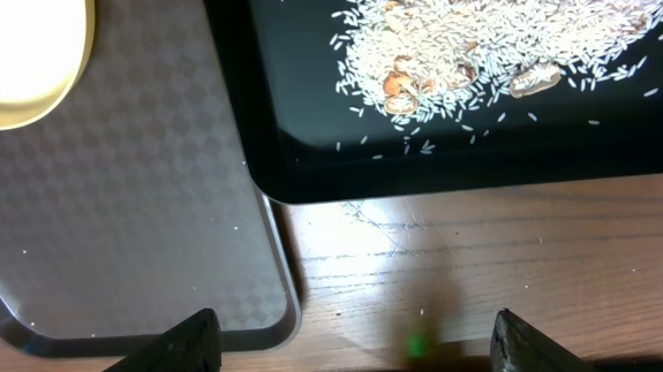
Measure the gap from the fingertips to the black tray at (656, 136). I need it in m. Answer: 0.236 metres
